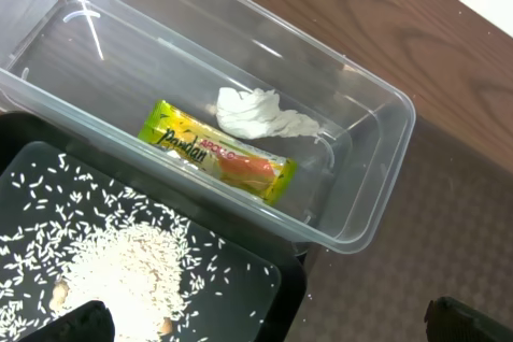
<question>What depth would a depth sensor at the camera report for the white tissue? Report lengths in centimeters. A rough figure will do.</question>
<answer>around 30 cm</answer>
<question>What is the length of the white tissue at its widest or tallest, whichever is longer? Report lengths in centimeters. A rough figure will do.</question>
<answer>around 8 cm</answer>
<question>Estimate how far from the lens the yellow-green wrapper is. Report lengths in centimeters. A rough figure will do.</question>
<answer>around 31 cm</answer>
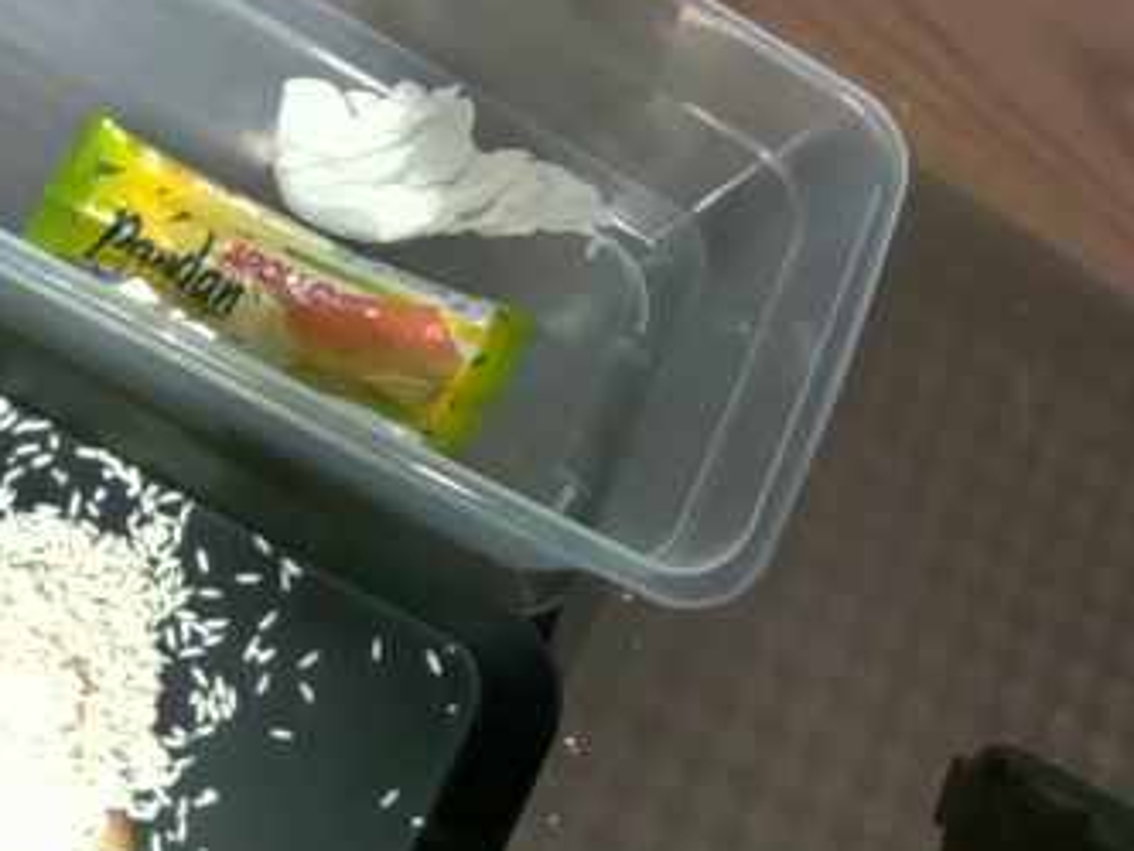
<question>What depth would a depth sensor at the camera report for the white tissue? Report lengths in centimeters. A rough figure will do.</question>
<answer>around 30 cm</answer>
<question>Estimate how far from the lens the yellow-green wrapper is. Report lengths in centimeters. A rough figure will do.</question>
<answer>around 31 cm</answer>
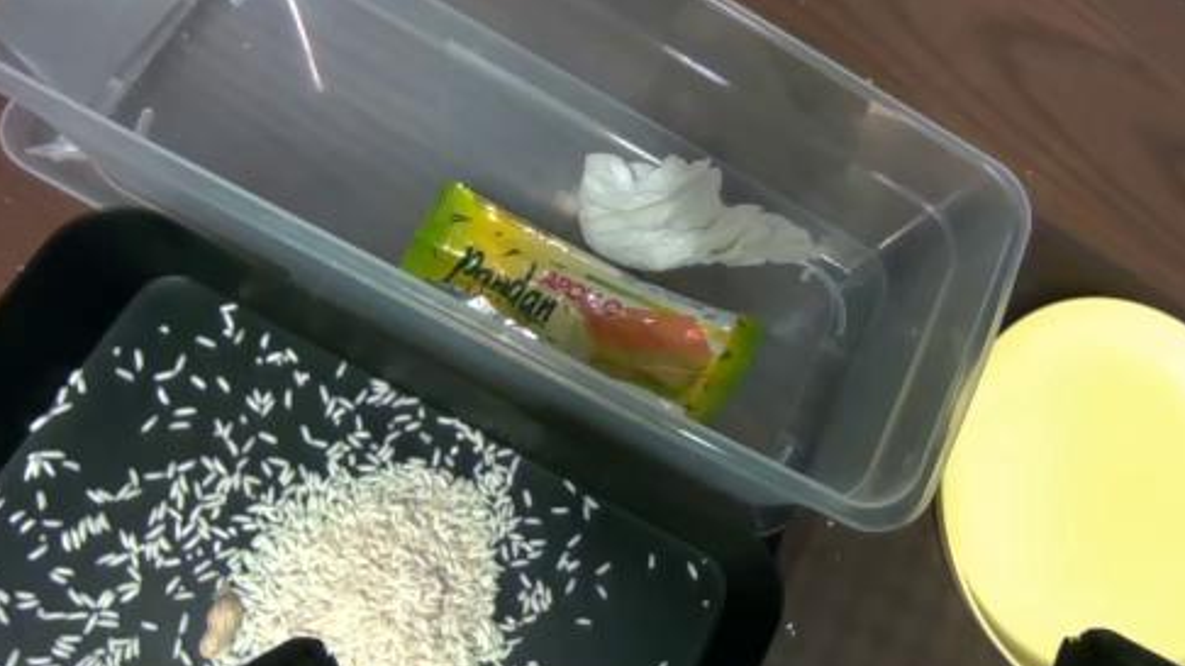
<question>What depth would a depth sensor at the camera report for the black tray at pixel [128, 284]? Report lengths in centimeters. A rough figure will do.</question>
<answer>around 28 cm</answer>
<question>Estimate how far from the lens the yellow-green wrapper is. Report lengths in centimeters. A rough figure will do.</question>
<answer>around 31 cm</answer>
